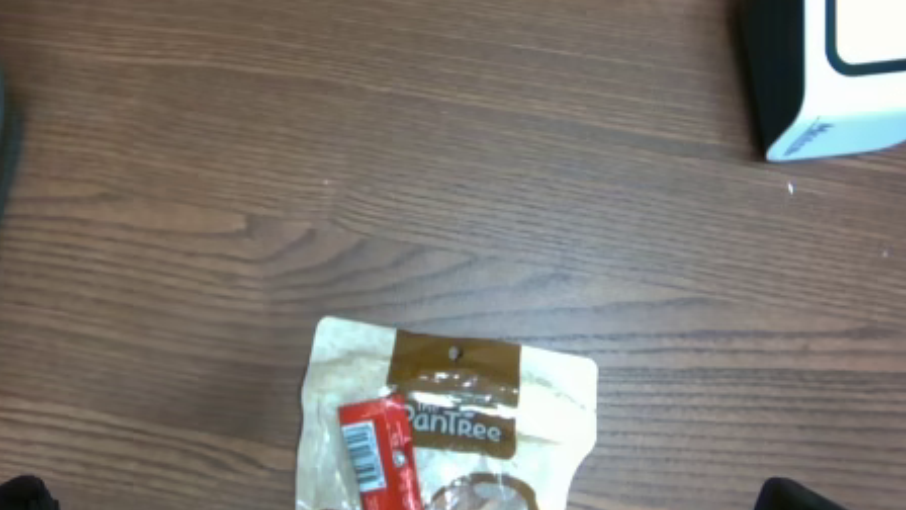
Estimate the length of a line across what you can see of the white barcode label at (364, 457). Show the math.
True size ≈ 3.3 cm
Opposite edges: (356, 423), (373, 489)
Apparent size = √((373 - 356)² + (489 - 423)²) = 68 px
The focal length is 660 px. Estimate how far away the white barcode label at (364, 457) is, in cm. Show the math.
Depth = focal length · true size / apparent size = 660 · 3.3 / 68 = 32.0 cm
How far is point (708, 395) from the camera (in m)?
0.364
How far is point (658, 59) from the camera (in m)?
0.399
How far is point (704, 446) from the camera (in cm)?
36.0
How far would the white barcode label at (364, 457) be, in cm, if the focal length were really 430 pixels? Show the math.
Depth = focal length · true size / apparent size = 430 · 3.3 / 68 = 20.9 cm
